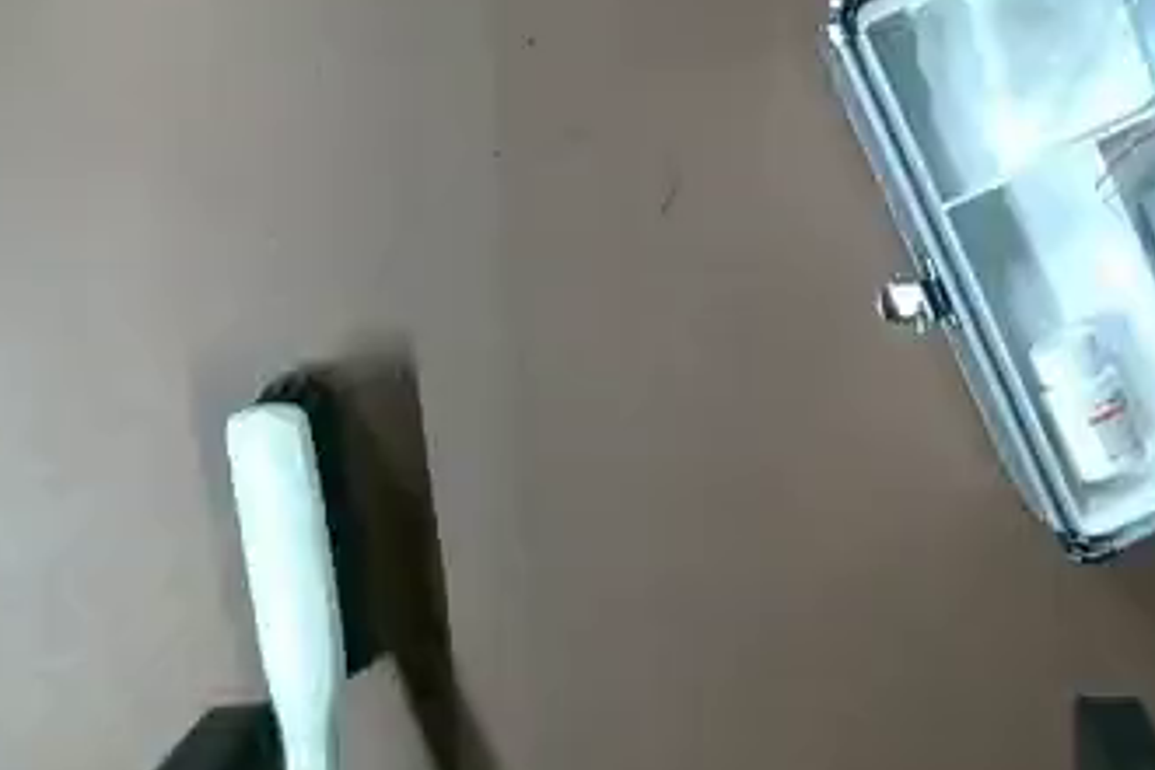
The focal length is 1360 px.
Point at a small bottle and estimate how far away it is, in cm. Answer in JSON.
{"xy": [1083, 390], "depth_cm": 55.2}
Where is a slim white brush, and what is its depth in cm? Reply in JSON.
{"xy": [274, 449], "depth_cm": 60.5}
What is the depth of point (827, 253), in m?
0.66
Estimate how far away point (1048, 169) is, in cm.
55.4
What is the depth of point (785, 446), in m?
0.66
